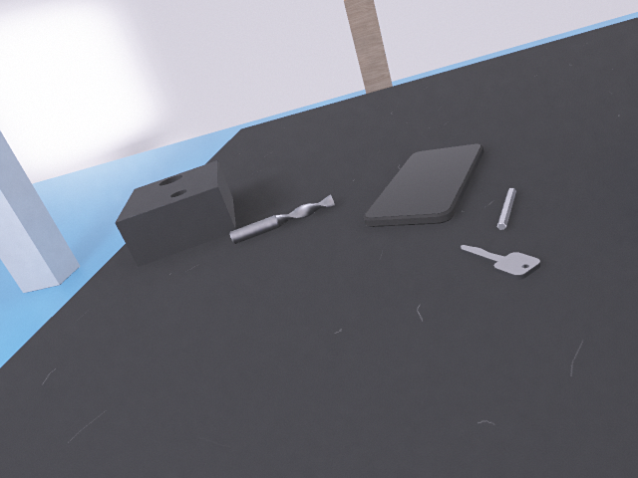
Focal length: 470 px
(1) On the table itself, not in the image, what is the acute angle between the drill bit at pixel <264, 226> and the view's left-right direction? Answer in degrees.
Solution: 14 degrees
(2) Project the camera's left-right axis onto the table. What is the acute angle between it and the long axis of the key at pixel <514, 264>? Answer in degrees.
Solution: 59 degrees
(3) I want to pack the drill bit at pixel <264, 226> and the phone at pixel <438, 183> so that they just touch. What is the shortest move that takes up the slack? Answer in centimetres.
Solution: 4.5 cm
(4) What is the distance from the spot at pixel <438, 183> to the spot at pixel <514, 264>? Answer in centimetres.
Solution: 13.9 cm
